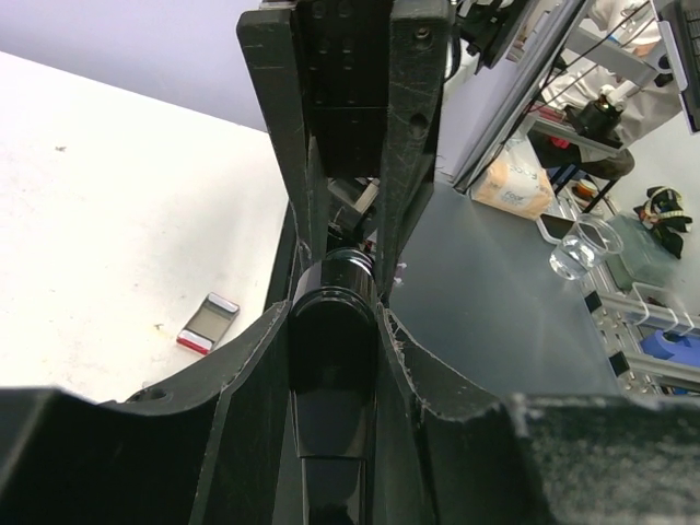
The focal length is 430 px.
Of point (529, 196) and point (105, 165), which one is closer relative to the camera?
point (105, 165)

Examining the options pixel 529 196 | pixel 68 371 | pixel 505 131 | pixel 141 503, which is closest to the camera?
pixel 141 503

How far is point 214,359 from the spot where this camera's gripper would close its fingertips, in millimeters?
61

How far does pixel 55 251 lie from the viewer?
0.481 metres

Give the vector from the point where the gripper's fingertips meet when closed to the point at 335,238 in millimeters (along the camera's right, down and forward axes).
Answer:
(-11, -53, 389)

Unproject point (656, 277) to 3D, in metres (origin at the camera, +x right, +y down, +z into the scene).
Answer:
(1.558, 0.050, 2.144)

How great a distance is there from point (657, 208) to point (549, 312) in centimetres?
208.3

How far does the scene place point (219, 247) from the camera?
560mm

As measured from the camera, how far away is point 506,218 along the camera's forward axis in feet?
2.706

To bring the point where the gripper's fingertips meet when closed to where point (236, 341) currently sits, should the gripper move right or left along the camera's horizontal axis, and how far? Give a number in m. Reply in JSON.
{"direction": "left", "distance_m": 0.022}

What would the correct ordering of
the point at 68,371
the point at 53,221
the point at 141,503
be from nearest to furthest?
the point at 141,503
the point at 68,371
the point at 53,221

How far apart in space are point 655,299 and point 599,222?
5.767 ft

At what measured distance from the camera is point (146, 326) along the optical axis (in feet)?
1.512

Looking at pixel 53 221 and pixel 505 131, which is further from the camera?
pixel 505 131

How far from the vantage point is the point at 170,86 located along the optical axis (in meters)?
0.740

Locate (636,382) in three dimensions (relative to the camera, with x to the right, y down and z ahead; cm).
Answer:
(43.6, 17.4, 64.2)

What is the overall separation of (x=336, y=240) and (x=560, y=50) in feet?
1.487

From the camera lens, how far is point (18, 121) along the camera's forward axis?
0.585 m

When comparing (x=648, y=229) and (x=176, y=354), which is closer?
(x=176, y=354)

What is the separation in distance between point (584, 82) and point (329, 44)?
143.1 cm

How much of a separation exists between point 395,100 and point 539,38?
0.604 m

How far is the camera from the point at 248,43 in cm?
16.8

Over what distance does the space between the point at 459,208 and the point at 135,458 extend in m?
0.809

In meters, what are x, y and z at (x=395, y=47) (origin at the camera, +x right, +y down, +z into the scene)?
(0.018, -0.084, 0.163)

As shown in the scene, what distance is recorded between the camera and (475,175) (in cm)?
80.2

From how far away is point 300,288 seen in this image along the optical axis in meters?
0.140

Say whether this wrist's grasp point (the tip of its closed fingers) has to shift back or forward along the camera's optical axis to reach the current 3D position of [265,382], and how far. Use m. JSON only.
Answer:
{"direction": "back", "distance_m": 0.068}
